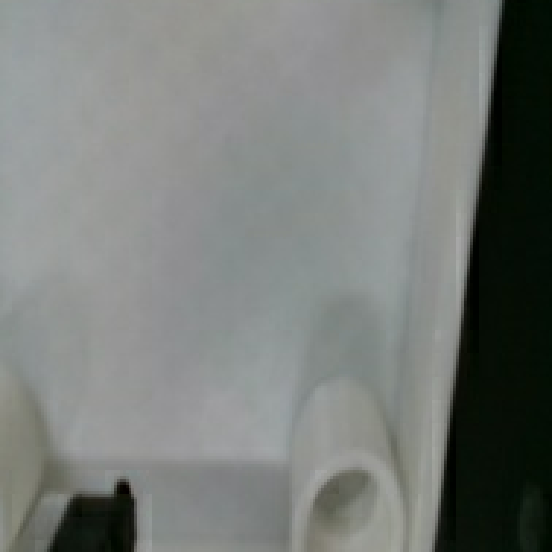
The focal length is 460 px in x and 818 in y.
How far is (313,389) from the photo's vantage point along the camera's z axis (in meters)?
0.173

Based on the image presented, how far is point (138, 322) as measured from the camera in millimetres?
171

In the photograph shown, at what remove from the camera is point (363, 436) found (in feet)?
0.513

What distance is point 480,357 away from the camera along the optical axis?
16.8 cm

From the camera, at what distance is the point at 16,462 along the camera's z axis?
0.163m

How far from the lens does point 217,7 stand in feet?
0.501

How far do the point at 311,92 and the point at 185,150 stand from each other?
1.76 inches

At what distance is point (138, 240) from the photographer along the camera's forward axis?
0.546 ft

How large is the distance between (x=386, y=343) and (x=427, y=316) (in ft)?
0.054

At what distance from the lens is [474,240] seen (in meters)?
0.160

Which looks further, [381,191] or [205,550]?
[205,550]

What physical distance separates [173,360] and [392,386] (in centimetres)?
8.1

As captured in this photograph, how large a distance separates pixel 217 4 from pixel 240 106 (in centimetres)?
2.0

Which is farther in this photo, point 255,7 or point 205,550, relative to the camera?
point 205,550

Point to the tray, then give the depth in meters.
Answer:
(229, 220), 0.165 meters

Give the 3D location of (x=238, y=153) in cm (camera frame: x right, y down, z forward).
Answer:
(-1.3, -2.4, 16.1)

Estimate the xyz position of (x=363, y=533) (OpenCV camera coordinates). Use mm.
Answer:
(32, 53, 168)
